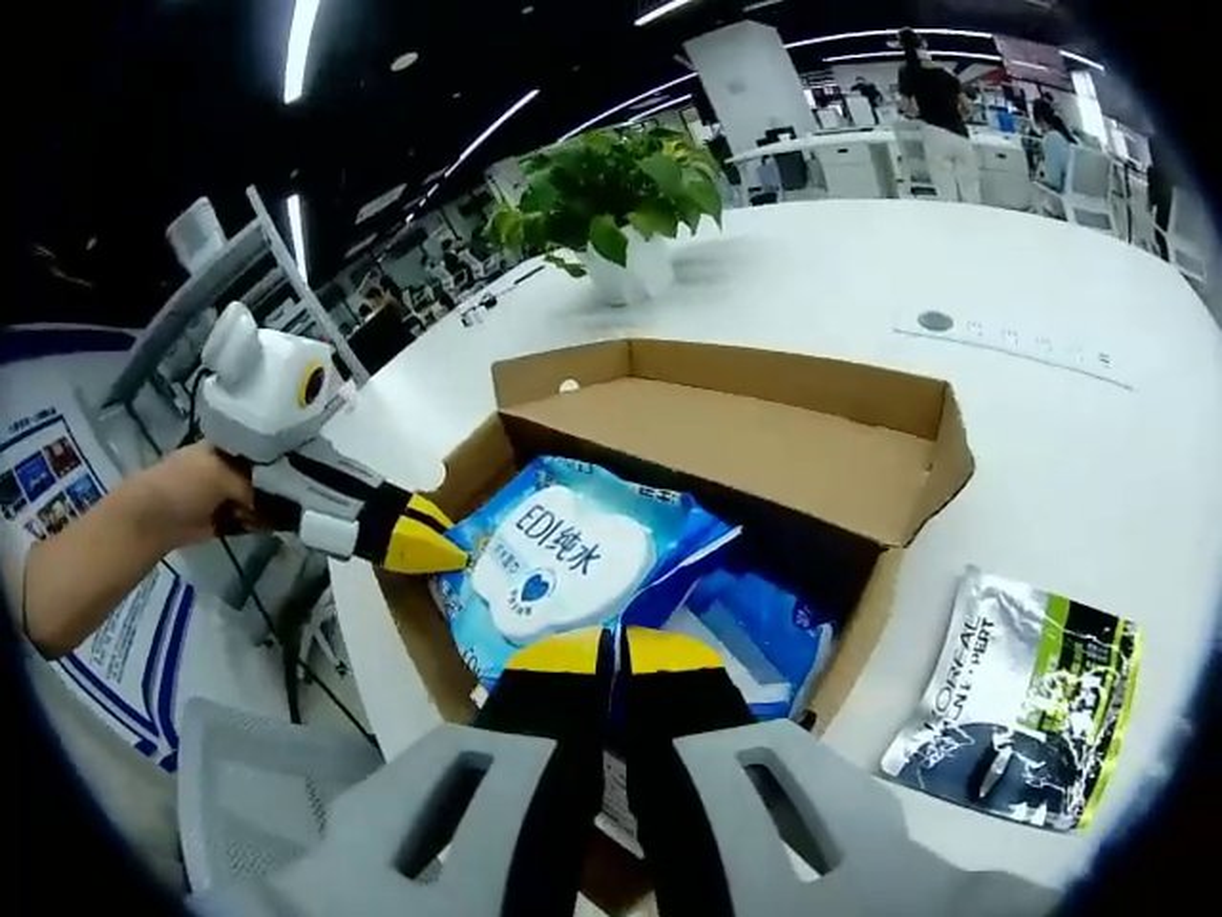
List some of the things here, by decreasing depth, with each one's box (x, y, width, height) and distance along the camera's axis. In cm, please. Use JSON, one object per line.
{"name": "green potted plant", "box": [485, 128, 237, 176], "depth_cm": 48.3}
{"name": "cardboard box", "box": [382, 340, 592, 392], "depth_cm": 17.0}

